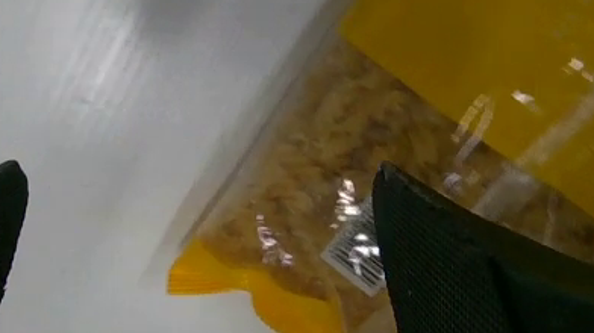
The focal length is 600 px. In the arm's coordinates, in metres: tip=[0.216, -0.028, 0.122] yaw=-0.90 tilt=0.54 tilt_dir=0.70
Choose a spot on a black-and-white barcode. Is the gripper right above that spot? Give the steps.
Black-and-white barcode: at (352, 255)
Spot straight below the gripper: (213, 54)
Gap right in the image ≈ 0.056 m
Gap up in the image ≈ -0.065 m
Image right, in the arm's axes = (cos(yaw), sin(yaw)) = (cos(-0.90), sin(-0.90)) = (0.622, -0.783)
Image up, in the arm's axes = (-sin(yaw), cos(yaw)) = (0.783, 0.622)
Move = gap right * image right + gap up * image up = 0.056 * (0.622, -0.783) + (-0.065) * (0.783, 0.622) = (-0.016, -0.084) m
Target = tip + move = (0.216, -0.028) + (-0.016, -0.084) = (0.200, -0.112) m
Distance to move = sqrt((-0.016)^2 + (-0.084)^2) = 0.086 m
Lined up (within 0.02 m)? 0.086 >= 0.02, so no
